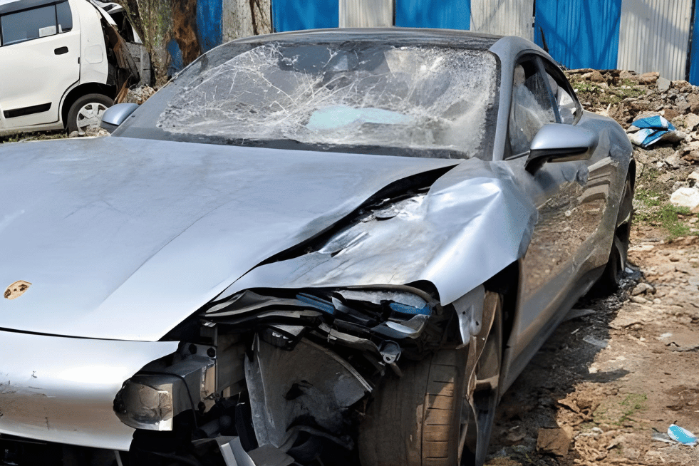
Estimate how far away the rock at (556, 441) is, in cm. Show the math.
Edge pixels: (536, 440), (571, 440)
Actual span ≈ 13.4 cm
Apparent span = 571 - 536 = 35 px
Focal length ≈ 860 px
Distance = focal length · actual span / apparent span = 860 · 13.4 / 35 = 329.3 cm
